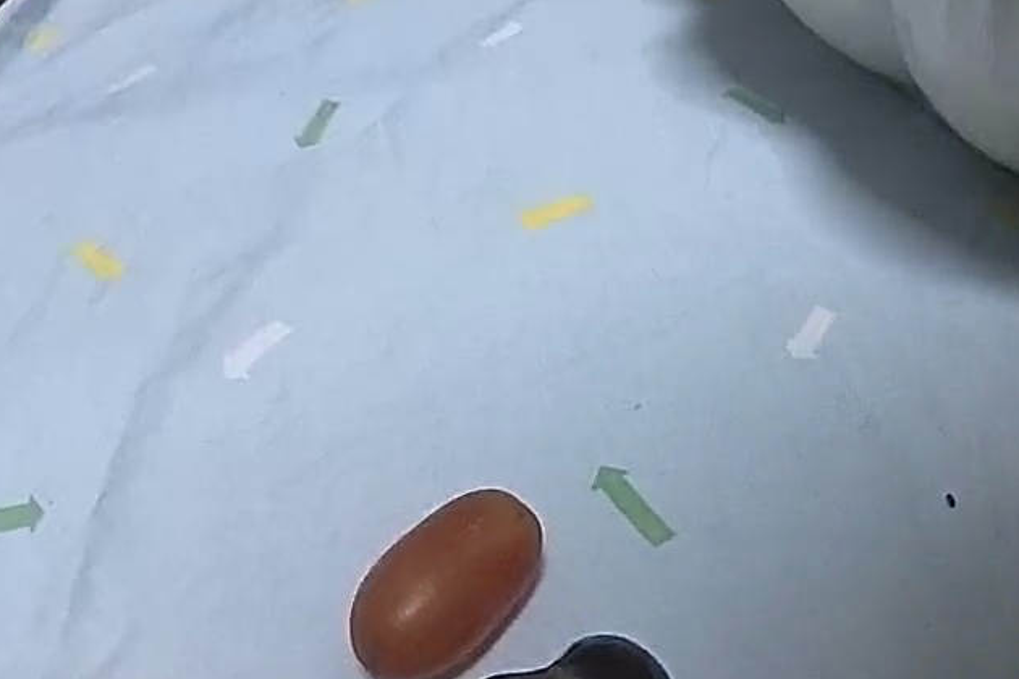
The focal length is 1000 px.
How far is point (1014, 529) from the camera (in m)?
0.14
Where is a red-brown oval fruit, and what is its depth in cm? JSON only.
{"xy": [463, 571], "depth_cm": 12.8}
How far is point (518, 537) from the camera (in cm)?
13.4
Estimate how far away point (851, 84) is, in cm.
21.6
